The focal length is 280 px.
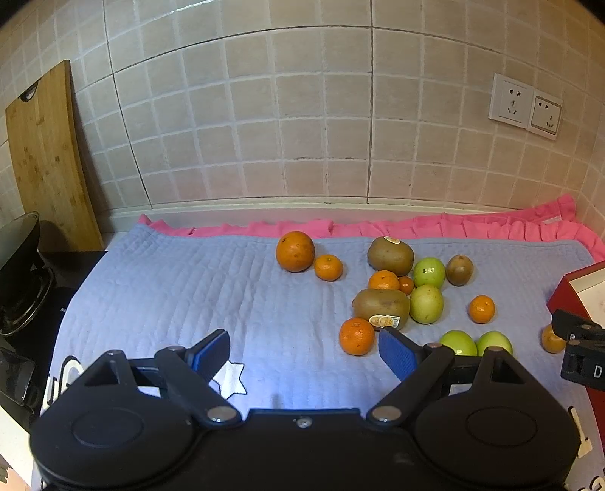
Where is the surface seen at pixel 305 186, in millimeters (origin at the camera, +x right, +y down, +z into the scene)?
(5, -138, 489)

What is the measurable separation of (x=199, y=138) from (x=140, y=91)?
15.3cm

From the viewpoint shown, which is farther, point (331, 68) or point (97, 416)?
point (331, 68)

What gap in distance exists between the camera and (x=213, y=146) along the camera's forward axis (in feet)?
1.463

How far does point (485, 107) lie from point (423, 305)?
1.138 feet

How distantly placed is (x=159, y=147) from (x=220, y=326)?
36.1cm

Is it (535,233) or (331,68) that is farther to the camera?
(535,233)

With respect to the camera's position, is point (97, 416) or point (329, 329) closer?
point (97, 416)

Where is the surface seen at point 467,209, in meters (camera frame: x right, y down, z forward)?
(0.320, -0.107, 0.475)

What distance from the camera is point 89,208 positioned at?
455 millimetres

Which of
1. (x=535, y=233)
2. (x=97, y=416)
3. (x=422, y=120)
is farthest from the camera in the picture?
(x=535, y=233)

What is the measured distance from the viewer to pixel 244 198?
514mm

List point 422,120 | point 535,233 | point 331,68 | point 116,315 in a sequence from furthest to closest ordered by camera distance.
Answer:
point 535,233, point 422,120, point 331,68, point 116,315

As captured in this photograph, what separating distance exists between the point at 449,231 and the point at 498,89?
27.4cm

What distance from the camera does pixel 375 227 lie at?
1.542ft

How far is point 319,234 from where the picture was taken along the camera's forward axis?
0.459 metres

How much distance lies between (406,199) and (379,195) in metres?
0.054

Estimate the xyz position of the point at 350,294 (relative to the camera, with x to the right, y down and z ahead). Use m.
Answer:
(0.063, 0.039, 0.370)

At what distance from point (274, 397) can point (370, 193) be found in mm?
373

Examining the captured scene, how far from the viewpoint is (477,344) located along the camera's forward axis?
0.275 metres

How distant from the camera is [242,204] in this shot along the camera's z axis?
520mm

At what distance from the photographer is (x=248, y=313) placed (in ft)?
1.165

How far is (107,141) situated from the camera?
43.0 cm
